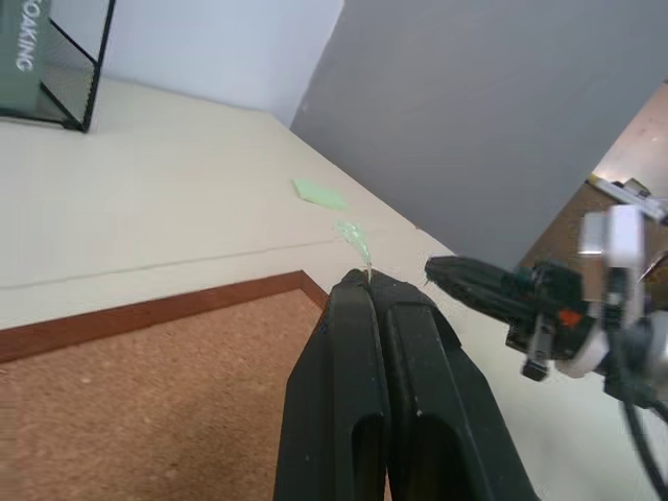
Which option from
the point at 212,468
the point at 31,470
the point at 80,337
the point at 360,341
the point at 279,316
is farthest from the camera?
the point at 279,316

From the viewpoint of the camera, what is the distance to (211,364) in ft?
0.741

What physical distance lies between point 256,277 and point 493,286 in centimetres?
18.3

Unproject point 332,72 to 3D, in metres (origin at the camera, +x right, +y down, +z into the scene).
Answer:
(-0.006, -0.367, 0.826)

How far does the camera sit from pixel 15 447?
15.2 cm

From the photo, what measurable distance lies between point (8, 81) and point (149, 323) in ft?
0.945

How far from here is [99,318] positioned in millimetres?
216

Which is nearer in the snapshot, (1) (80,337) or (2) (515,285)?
(1) (80,337)

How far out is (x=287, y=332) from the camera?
27.9 centimetres

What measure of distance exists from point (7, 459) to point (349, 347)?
0.519ft

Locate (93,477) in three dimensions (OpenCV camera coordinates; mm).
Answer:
(-93, 86, 155)

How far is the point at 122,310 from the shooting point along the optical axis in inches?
8.96

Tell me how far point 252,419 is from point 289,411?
163mm

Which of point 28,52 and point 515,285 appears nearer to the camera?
point 515,285

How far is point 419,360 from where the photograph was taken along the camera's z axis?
0.063m

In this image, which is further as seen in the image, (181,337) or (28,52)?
(28,52)

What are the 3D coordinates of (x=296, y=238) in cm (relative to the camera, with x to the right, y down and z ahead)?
(-4.0, -1.6, 42.9)

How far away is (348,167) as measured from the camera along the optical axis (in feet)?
2.766

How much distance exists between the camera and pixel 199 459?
179 mm

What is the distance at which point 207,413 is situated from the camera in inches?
7.86

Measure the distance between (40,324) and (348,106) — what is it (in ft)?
2.380

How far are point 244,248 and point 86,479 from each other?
0.759ft

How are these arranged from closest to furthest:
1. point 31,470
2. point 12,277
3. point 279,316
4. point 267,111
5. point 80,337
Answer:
point 31,470
point 80,337
point 12,277
point 279,316
point 267,111
